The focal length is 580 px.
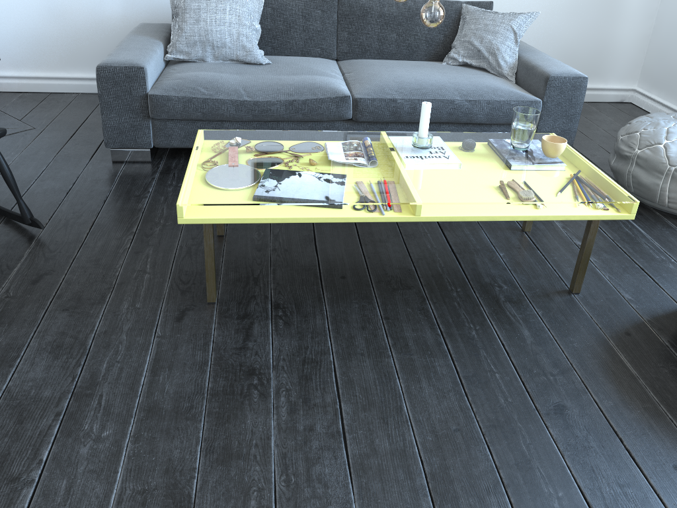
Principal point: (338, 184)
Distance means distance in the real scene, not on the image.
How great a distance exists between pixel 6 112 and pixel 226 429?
2754 mm

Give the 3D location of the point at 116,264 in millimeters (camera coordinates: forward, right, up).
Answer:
(2049, -781, -280)

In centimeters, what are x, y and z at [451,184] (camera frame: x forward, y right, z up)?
(1146, 223, 1)

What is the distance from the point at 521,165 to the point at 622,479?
411 inches

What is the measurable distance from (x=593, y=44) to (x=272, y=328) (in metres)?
3.31

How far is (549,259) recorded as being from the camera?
2227mm

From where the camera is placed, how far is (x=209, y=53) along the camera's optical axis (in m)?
3.07

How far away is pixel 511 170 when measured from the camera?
1137 cm

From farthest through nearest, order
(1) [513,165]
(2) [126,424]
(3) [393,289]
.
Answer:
(1) [513,165], (3) [393,289], (2) [126,424]

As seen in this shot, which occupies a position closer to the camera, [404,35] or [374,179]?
[404,35]

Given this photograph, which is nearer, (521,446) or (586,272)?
(521,446)

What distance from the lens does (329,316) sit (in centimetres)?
185

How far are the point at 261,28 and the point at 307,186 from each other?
27.3 ft

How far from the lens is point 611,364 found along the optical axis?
1720 mm

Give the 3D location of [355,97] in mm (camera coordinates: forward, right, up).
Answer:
(2796, 81, 418)

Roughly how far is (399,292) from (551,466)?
738 mm

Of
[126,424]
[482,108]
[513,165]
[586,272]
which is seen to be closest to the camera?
[126,424]

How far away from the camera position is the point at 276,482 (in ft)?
4.30

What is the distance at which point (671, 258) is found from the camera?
228 cm

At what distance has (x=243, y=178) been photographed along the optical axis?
37.7 feet

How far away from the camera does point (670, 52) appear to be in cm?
387

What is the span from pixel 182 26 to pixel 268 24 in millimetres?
510

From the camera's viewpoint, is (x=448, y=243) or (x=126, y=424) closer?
(x=126, y=424)
